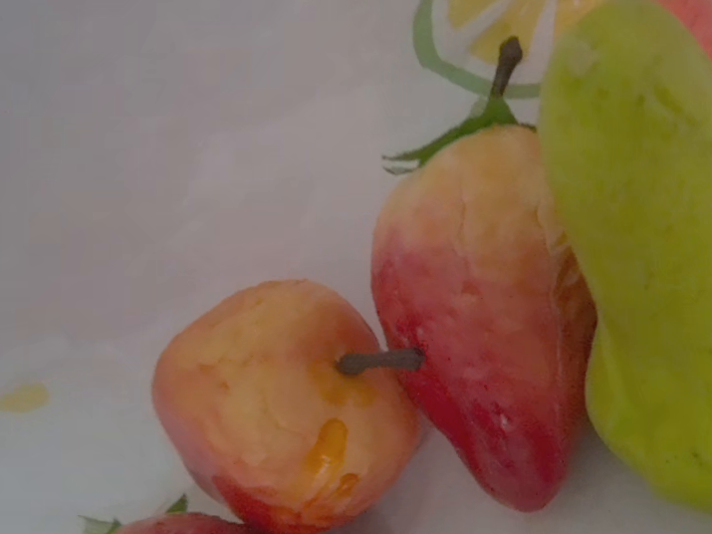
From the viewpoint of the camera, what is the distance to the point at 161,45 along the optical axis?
32.1 cm

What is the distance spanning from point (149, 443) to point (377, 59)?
0.455 ft

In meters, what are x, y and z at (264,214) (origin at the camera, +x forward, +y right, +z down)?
(0.243, -0.027, -0.013)

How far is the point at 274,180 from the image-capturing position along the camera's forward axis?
0.814 feet

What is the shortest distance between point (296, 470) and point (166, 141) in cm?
19.0

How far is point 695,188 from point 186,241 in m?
0.205

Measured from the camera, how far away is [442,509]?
15.8cm

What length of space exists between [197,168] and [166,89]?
0.161 ft

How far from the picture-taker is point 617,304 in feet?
0.297

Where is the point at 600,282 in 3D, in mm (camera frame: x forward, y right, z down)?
(91, 35, 2)

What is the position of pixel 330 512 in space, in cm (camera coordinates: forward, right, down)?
(13.7, -0.5, 4.8)

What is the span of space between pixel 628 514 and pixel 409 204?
7.7cm

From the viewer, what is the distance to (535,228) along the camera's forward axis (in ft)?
0.372

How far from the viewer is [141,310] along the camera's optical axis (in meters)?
0.257

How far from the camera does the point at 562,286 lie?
112 millimetres

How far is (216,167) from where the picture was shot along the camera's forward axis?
10.64 inches

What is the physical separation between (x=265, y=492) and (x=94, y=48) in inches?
9.94

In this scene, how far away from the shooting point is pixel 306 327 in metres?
0.141
